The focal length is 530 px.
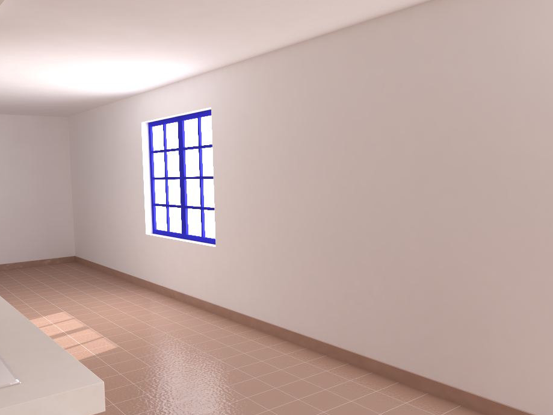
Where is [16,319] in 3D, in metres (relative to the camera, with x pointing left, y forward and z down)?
(1.24, 2.53, 0.53)

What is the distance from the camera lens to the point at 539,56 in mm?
2818

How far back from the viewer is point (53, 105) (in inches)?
300

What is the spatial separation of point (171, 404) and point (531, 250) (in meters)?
2.35

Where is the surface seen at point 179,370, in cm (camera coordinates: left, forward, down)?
(73, 399, 122)

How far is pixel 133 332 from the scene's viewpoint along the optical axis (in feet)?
16.4

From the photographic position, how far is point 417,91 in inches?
135

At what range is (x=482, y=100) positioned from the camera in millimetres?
3082

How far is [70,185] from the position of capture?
9177 mm

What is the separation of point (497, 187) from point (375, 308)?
127 cm

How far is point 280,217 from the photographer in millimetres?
4632

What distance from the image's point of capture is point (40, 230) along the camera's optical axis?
8.90 metres

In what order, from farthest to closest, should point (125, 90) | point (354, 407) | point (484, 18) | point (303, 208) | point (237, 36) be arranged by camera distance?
point (125, 90)
point (303, 208)
point (237, 36)
point (354, 407)
point (484, 18)

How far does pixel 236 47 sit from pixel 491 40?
6.86ft

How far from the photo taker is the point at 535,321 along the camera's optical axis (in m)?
2.92

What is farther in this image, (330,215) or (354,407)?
(330,215)

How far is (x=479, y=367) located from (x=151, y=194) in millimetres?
4786

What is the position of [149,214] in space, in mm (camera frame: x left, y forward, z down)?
(1644, 6888, 94)

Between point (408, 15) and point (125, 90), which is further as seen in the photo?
point (125, 90)

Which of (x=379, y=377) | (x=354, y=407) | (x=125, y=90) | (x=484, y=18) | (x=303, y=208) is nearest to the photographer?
(x=484, y=18)

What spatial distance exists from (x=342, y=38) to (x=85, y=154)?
19.2ft

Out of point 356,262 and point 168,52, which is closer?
point 356,262

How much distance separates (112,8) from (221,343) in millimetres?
2798
